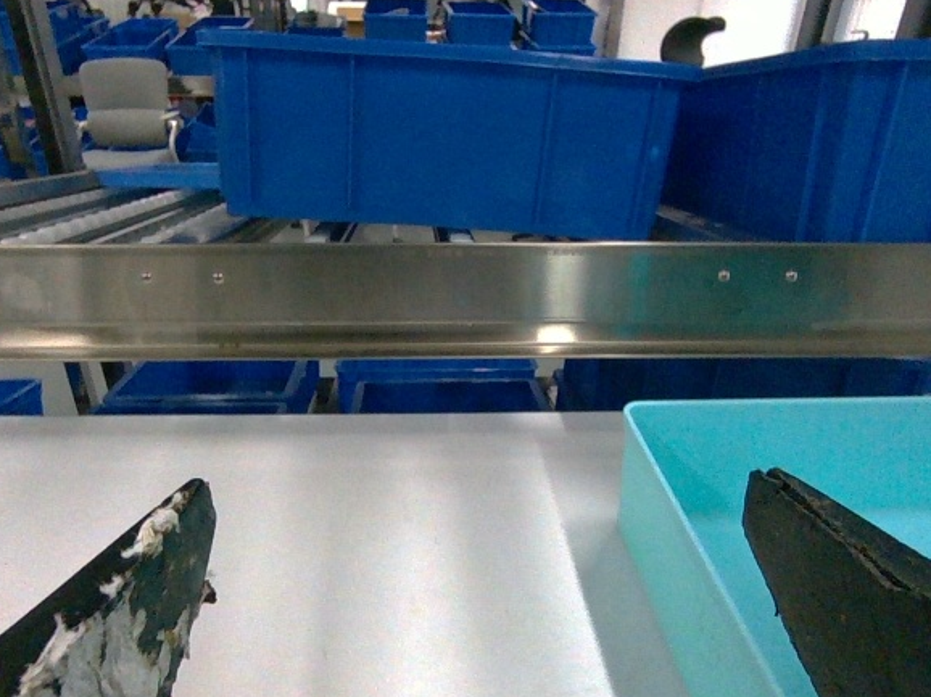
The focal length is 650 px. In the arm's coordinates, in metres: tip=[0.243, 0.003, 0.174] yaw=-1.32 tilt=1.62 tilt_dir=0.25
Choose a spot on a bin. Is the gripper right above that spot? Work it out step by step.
Bin: pixel (670, 535)
Going straight down, the gripper lands: below the picture
Error right in the picture ≈ 0.138 m
Error up in the picture ≈ 0.199 m
Picture right, in the arm's axes = (cos(yaw), sin(yaw)) = (cos(-1.32), sin(-1.32)) = (0.248, -0.969)
Picture up, in the arm's axes = (-sin(yaw), cos(yaw)) = (0.969, 0.248)
Move = error right × picture right + error up × picture up = 0.138 × (0.248, -0.969) + 0.199 × (0.969, 0.248) = (0.227, -0.084) m
Goal = tip + move = (0.243, 0.003) + (0.227, -0.084) = (0.470, -0.081) m
Length of the move = √(0.227² + (-0.084)²) = 0.242 m
Lined up (within 0.02 m)? 0.242 ≥ 0.02, so no
